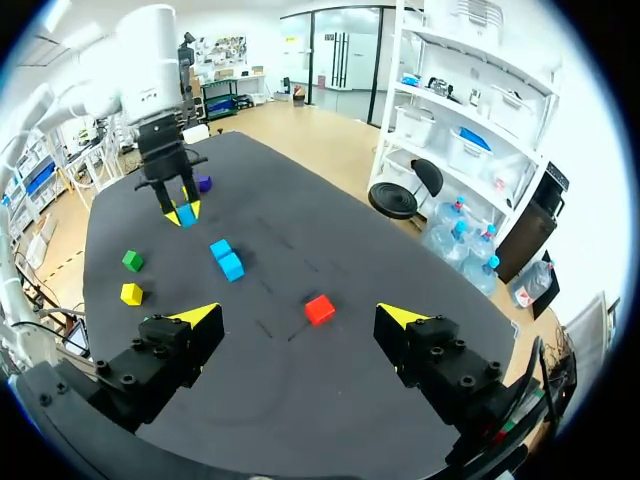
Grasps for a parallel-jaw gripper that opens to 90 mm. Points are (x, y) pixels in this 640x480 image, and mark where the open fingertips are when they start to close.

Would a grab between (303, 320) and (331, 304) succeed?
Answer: Yes

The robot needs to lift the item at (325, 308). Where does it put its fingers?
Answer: [[303, 323], [333, 305]]

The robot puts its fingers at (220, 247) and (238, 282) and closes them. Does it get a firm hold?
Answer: Yes

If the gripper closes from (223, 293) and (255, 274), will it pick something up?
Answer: No

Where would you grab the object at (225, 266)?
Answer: [[215, 270], [240, 256]]

